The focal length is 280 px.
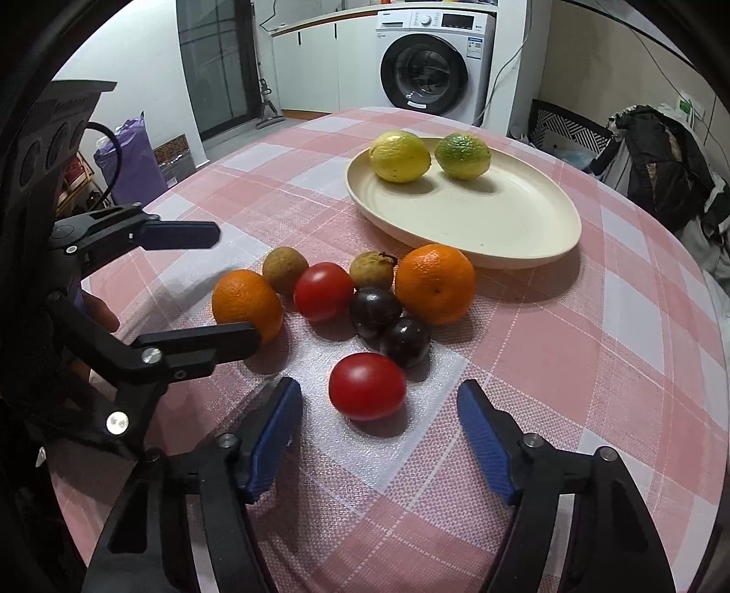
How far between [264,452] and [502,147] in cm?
46.6

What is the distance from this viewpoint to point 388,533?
94 mm

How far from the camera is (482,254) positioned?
0.151 metres

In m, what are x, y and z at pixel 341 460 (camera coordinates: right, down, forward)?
(-0.017, 0.066, 0.114)

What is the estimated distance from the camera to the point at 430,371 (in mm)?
140

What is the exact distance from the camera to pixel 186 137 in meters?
1.116

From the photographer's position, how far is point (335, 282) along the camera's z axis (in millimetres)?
139

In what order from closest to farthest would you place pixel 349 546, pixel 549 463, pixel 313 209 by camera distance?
1. pixel 549 463
2. pixel 349 546
3. pixel 313 209

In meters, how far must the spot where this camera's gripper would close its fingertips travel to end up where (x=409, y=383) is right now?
0.017

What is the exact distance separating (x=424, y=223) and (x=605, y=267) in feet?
0.576

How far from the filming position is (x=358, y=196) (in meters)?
0.209

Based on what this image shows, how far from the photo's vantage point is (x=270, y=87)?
207.3cm

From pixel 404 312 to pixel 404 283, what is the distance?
0.019m

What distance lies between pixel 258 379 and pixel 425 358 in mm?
90

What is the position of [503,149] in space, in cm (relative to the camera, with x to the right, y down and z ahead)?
(18.7, -24.9, 33.6)

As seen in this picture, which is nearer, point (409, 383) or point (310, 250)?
point (409, 383)

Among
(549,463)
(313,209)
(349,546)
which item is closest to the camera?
(549,463)

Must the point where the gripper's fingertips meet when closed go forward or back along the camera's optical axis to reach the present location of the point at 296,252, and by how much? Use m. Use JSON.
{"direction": "forward", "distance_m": 0.025}

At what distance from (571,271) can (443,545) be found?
21.0 cm

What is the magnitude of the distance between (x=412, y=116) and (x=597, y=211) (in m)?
0.361

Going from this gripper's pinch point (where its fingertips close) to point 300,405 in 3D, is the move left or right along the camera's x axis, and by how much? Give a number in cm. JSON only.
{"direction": "left", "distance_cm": 3.6}

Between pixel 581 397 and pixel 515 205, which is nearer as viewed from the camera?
pixel 581 397

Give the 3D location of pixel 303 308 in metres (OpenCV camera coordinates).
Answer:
(-0.039, -0.004, 0.141)

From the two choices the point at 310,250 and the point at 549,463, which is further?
the point at 310,250

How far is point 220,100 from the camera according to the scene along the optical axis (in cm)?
175.2

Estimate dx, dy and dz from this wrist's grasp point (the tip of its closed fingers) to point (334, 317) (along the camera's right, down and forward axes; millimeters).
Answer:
(-24, -36, 16)

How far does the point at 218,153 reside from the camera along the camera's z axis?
184.6cm
